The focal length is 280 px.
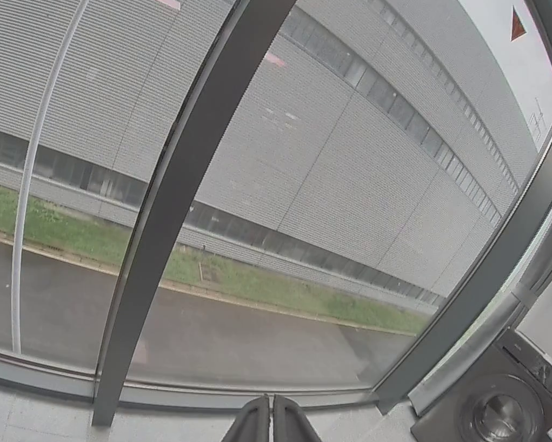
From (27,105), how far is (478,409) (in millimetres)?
2089

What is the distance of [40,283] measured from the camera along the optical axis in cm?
58.3

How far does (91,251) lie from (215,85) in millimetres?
497

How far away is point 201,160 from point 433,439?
180.7cm

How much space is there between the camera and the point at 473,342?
133.7 cm

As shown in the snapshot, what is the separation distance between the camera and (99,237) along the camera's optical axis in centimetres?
60.2

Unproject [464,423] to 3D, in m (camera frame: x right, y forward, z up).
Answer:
(1.022, 1.085, -1.037)

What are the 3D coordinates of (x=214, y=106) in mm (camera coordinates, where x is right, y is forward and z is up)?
(-99, 437, 186)

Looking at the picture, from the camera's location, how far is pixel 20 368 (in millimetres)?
603

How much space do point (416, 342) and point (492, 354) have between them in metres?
0.42

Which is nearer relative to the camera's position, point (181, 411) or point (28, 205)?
point (28, 205)

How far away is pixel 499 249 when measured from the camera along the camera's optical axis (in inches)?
45.58

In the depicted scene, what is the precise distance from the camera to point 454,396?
119.2 centimetres

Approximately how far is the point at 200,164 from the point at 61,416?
0.88 m

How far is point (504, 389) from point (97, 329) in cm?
178.2

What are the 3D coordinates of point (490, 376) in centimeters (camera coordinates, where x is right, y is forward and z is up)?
(111.7, 109.0, -76.1)

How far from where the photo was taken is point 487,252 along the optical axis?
3.932 ft

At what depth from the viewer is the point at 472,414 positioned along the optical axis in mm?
1078

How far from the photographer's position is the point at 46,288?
59.3cm
